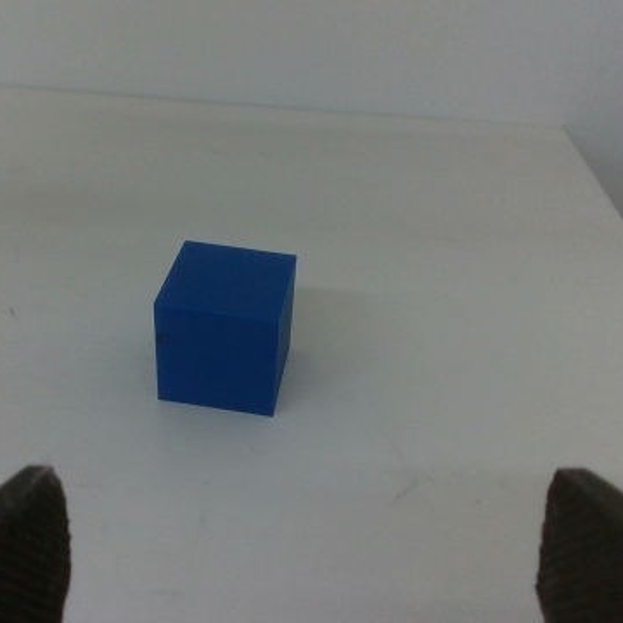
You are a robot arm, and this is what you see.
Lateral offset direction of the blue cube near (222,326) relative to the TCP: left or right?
left
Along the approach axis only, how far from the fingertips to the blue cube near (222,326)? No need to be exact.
about 18 centimeters
